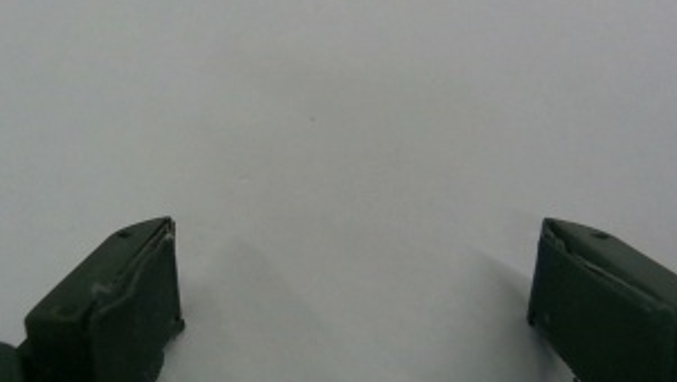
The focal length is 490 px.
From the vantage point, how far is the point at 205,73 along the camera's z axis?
14.2 cm

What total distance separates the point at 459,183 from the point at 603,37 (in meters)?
0.07

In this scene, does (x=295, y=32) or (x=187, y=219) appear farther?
(x=295, y=32)

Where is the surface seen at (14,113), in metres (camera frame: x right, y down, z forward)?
(-0.090, -0.022, 0.132)

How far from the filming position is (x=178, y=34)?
5.87 inches

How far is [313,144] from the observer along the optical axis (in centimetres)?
13.1

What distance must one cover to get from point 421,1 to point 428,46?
2.1 centimetres

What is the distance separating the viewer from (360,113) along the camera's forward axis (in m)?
0.14

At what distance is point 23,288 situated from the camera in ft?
0.35

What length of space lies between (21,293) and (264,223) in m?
0.06

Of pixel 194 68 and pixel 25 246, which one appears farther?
pixel 194 68

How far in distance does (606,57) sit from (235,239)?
0.405ft

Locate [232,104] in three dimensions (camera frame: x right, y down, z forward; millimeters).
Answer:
(-30, -24, 137)

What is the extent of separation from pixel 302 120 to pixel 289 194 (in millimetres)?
24

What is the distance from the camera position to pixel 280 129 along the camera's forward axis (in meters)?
0.13

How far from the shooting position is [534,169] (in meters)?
0.13

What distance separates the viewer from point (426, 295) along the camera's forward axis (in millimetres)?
112

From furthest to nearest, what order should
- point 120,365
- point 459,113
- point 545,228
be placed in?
point 459,113, point 545,228, point 120,365

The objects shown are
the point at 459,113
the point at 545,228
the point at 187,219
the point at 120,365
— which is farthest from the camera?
the point at 459,113

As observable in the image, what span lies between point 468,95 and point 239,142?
0.07 meters

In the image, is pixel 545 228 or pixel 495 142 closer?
pixel 545 228

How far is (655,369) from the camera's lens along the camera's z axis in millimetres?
64

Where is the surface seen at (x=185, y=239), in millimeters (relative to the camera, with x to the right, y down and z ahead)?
(-37, 12, 116)
